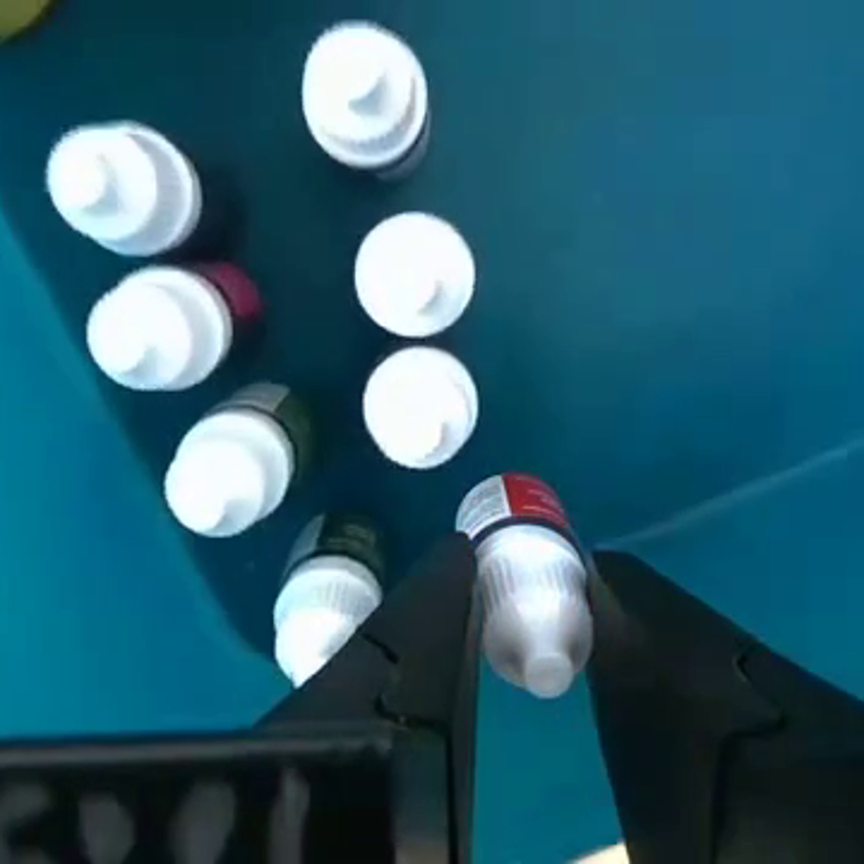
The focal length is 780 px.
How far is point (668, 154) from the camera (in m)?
0.144
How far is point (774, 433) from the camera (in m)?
0.159
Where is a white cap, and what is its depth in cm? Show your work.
Pixel: (411, 255)
Edges: (415, 212), (415, 337)
Apparent span = 337 - 212 = 125 px
Real span ≈ 1.8 cm
Depth = focal length × real span / apparent span = 780 × 1.8 / 125 = 11.2 cm
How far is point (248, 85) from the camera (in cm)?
13.7
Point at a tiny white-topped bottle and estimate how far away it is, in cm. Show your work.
Pixel: (123, 188)
Edges: (52, 150), (198, 222)
Apparent span = √((198 - 52)² + (222 - 150)²) = 163 px
Real span ≈ 2.1 cm
Depth = focal length × real span / apparent span = 780 × 2.1 / 163 = 10.0 cm
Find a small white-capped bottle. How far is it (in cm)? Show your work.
Pixel: (423, 394)
Edges: (395, 354), (448, 460)
Apparent span = √((448 - 395)² + (460 - 354)²) = 119 px
Real span ≈ 1.8 cm
Depth = focal length × real span / apparent span = 780 × 1.8 / 119 = 11.8 cm
